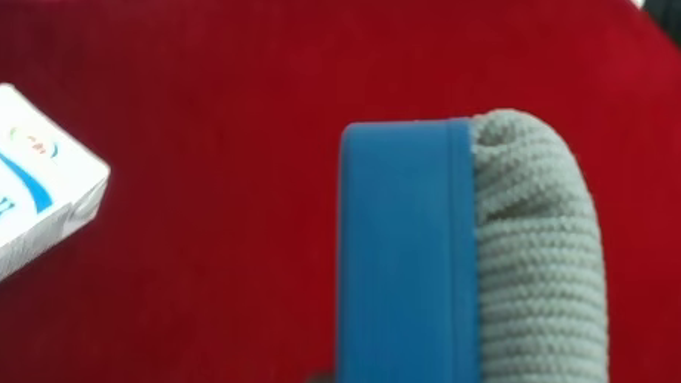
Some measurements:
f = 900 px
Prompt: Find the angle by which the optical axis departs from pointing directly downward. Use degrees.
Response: 44°.

